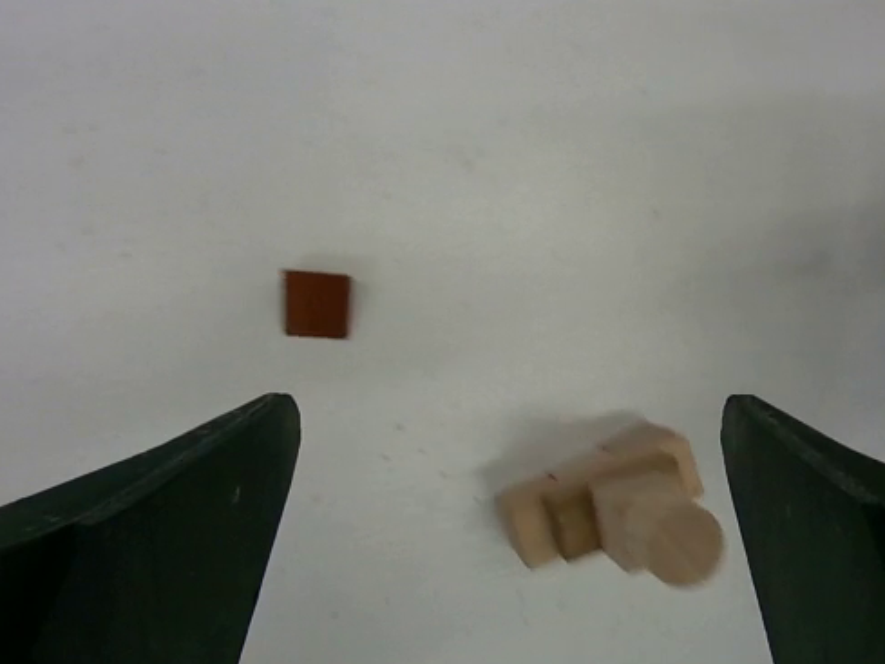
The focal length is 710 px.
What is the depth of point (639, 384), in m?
0.367
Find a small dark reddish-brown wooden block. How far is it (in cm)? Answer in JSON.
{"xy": [315, 295], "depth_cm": 31.8}
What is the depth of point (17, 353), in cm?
30.2
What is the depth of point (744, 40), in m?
0.398
